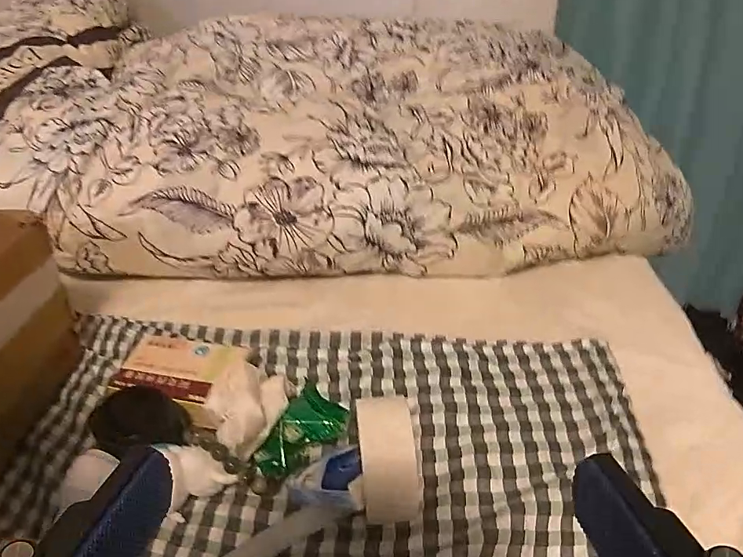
Input: The tape roll located at <384, 421> is how far from the camera? Report lengths in mm. No need to be exact. Leave out the unit.
Output: 270
Input: need width of the tape roll located at <384, 421>
Report lengths in mm. No need to be exact. Leave out the unit.
Output: 32
